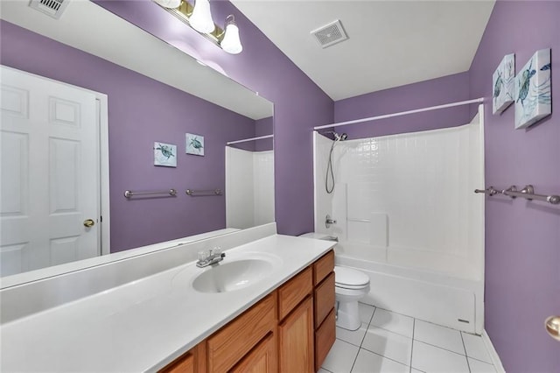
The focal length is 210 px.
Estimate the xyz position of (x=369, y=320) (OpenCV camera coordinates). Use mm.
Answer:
(810, 1213, 1899)

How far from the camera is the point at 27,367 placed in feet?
1.51

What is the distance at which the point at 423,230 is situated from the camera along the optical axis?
99.3 inches

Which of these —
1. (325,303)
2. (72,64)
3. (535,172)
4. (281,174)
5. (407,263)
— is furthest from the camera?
(407,263)

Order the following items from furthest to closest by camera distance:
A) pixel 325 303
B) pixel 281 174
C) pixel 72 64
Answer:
pixel 281 174 > pixel 325 303 > pixel 72 64

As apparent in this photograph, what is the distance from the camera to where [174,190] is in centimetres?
111

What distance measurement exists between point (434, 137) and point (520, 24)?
149cm

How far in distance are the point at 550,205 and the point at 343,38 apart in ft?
5.59

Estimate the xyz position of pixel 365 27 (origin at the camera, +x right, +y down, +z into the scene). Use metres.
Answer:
(0.67, -1.25, 1.66)

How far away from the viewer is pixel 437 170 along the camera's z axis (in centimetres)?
245

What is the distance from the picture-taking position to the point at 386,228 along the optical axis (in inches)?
106

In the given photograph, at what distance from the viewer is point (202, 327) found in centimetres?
59

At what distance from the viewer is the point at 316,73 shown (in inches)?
90.9

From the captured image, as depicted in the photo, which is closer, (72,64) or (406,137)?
(72,64)

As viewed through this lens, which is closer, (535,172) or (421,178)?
(535,172)

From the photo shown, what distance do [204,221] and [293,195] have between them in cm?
100

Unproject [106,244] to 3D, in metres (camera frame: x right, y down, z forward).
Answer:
(-0.72, 0.24, 0.87)

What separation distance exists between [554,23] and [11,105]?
194cm

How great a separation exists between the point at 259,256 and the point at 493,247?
1.66 m

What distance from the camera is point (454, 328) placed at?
5.80ft

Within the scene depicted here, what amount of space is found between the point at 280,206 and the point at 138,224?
1106 millimetres

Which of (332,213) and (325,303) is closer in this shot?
(325,303)

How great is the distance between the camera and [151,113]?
1009 millimetres
